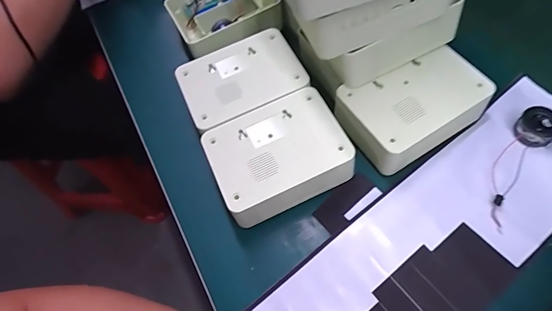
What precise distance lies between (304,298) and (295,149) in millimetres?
147

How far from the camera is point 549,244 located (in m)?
0.348

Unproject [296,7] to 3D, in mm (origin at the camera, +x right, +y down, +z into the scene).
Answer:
(17, -124, 303)

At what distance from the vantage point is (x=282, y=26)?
51.4cm

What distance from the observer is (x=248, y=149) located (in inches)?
14.84

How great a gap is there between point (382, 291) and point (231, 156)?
19.9 cm

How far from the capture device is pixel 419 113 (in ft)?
1.226

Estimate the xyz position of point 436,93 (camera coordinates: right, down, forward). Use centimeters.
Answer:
(17.0, -6.6, 38.3)

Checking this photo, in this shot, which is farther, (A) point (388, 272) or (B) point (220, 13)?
(B) point (220, 13)

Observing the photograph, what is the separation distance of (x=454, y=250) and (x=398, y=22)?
232 millimetres

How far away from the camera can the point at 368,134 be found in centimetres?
39.5

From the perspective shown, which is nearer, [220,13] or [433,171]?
[433,171]

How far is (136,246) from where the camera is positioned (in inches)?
47.81

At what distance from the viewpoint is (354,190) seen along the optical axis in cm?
39.7

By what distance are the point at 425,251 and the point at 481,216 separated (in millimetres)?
70

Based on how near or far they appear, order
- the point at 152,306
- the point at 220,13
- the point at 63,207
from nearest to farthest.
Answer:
the point at 152,306 → the point at 220,13 → the point at 63,207

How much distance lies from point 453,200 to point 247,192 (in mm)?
214

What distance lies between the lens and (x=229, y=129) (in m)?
0.392

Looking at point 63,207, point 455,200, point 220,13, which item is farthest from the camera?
point 63,207

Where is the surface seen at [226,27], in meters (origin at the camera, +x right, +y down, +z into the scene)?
(-0.065, -0.169, 0.475)

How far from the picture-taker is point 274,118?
1.281ft

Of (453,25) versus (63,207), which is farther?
(63,207)

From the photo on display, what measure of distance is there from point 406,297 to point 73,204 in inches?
42.21
